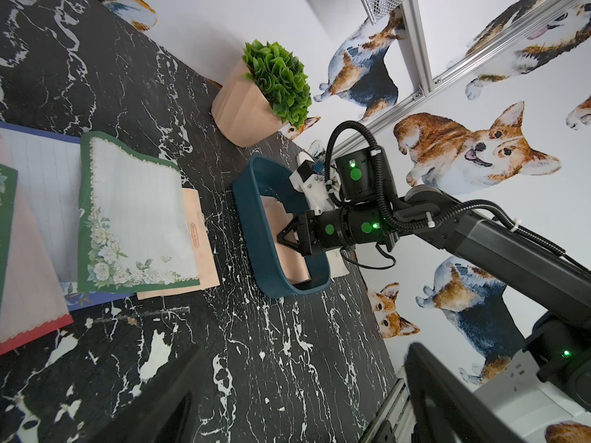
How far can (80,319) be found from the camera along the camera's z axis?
0.726ft

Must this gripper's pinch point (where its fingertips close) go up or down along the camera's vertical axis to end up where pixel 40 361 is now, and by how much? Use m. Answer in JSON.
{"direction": "down", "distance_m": 0.048}

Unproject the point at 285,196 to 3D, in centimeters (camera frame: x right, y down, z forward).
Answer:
(-2.1, -5.2, 54.8)

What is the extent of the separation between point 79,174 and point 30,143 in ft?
0.133

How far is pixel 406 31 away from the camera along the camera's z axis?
23.11 inches

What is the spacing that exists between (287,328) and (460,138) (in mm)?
716

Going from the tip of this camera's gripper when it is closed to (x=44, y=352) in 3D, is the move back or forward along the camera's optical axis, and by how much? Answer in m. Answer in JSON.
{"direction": "forward", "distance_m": 0.101}

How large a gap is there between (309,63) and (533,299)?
0.608 m

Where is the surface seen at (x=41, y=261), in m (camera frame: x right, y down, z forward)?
(-0.204, 0.030, 0.210)

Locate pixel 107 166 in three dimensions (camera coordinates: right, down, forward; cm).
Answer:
(-19.9, -5.5, 27.2)

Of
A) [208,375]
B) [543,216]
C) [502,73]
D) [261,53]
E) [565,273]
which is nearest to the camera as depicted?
[208,375]

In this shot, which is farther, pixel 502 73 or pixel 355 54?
pixel 502 73

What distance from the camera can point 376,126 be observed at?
857 mm

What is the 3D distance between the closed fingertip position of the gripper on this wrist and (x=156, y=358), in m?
0.224

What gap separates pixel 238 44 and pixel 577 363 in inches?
27.96

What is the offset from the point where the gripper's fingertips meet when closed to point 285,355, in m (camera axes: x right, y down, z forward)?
(-0.020, 0.145, 0.293)

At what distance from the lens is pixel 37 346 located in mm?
195

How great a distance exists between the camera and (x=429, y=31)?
23.98 inches

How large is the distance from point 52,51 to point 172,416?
404mm

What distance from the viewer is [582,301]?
263mm

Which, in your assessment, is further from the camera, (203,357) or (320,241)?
(320,241)

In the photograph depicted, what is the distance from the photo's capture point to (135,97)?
1.190 feet

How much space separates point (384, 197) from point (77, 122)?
1.208ft

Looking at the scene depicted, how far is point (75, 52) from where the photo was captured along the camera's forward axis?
0.315 m

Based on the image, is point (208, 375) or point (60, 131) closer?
point (208, 375)

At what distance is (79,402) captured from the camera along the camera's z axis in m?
0.200

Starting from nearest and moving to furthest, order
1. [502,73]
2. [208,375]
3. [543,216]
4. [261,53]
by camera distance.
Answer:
[208,375] < [261,53] < [543,216] < [502,73]
